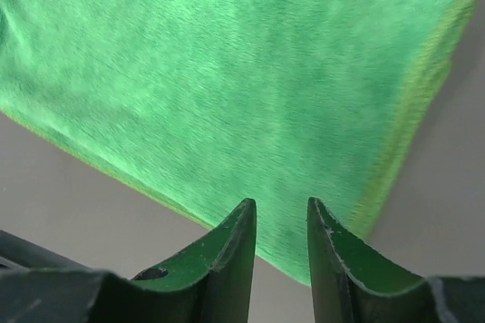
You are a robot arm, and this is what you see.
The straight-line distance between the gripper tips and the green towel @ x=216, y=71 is 9 centimeters.
